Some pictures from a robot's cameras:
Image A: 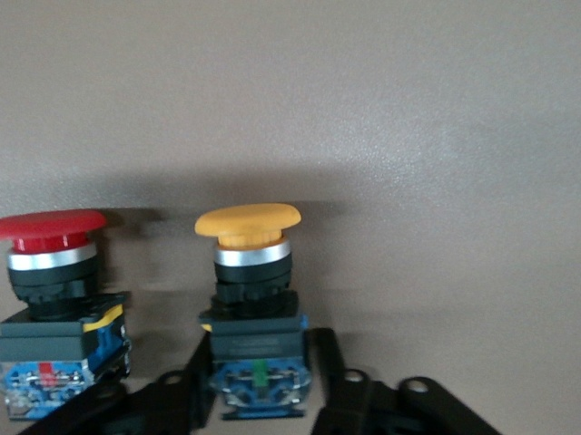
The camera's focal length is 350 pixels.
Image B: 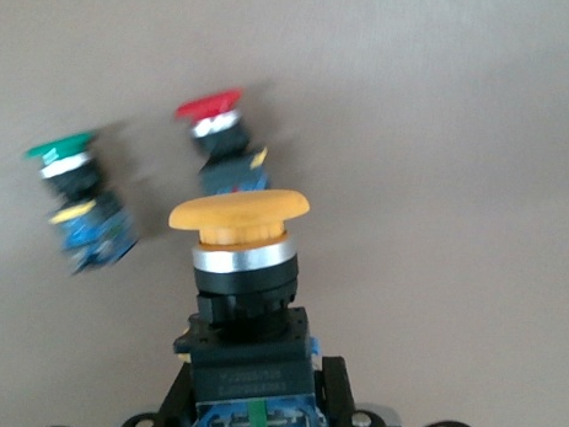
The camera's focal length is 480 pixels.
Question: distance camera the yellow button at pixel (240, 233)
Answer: The depth is 129 mm.

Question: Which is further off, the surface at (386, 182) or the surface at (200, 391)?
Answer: The surface at (386, 182) is further.

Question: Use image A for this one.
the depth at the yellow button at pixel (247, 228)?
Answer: It's about 124 mm away.

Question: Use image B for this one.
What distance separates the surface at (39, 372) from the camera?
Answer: I'd estimate 351 mm.

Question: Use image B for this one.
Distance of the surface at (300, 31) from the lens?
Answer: That's 275 mm.

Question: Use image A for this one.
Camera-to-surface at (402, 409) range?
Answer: Approximately 104 mm.

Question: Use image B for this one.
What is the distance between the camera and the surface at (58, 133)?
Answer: Roughly 301 mm.

